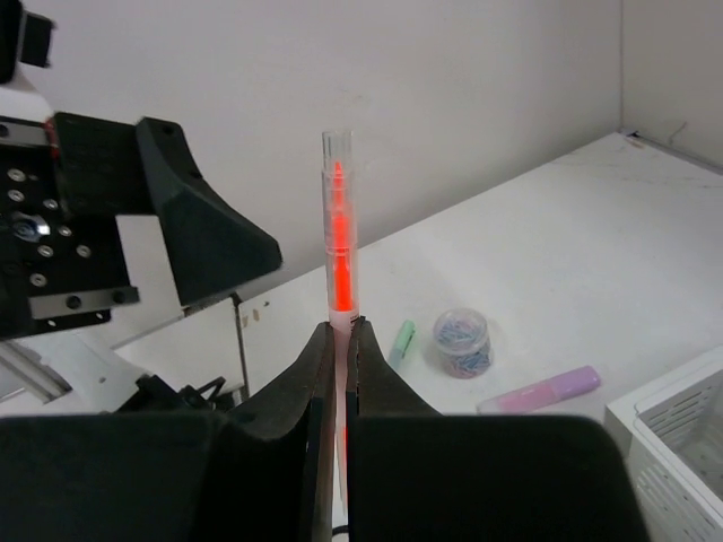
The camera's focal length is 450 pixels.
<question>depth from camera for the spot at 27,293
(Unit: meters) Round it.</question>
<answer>About 0.17 meters.</answer>
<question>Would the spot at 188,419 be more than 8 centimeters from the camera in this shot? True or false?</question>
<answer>False.</answer>
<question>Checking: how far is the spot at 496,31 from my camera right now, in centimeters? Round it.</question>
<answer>About 64 centimeters.</answer>
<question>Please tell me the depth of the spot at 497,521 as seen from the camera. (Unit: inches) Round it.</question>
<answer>About 1 inch.</answer>
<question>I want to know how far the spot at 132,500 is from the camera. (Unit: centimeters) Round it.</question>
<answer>About 3 centimeters.</answer>
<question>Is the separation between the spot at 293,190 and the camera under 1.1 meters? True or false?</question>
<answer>True.</answer>
